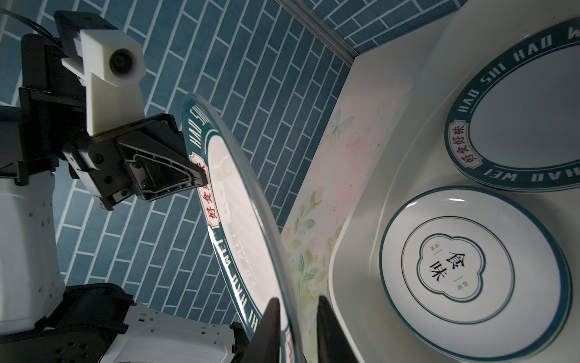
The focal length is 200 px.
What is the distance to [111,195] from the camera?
187 millimetres

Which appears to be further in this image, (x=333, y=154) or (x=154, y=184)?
(x=333, y=154)

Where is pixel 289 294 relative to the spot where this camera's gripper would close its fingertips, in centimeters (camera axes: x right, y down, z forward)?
(-0.1, -1.4, -2.0)

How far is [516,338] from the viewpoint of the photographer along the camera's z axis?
0.189 meters

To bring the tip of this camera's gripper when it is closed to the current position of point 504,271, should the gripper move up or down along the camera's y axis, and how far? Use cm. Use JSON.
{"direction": "down", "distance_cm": 2.9}

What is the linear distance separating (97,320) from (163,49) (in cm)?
52.8

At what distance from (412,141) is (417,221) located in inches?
4.51

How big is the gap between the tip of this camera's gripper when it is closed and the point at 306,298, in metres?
0.430

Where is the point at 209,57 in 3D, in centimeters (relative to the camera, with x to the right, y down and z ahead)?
(-22.4, -32.1, 53.2)

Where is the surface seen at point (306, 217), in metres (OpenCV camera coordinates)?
(0.035, 0.075, 0.588)

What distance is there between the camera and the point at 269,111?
24.79 inches

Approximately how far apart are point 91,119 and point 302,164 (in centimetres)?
58.8

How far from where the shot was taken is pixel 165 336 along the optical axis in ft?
1.048

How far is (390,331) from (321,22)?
0.717 metres

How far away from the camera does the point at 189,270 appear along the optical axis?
0.649 meters

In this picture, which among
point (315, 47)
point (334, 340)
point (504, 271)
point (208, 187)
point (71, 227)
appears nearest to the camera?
point (334, 340)

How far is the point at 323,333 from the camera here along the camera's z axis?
7.1cm

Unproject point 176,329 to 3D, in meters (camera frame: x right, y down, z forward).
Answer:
(-0.200, 0.221, 0.343)

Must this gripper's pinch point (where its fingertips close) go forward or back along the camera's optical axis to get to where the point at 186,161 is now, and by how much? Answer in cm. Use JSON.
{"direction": "forward", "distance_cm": 8.1}

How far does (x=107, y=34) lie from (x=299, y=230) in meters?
0.523

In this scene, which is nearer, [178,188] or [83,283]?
[178,188]

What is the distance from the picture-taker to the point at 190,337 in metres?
0.347

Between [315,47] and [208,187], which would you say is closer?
[208,187]

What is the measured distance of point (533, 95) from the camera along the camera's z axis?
23.4cm

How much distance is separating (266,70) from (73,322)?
2.043 feet

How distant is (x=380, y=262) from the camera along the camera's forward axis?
12.45 inches

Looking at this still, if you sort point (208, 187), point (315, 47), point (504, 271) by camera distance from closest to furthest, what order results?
point (208, 187), point (504, 271), point (315, 47)
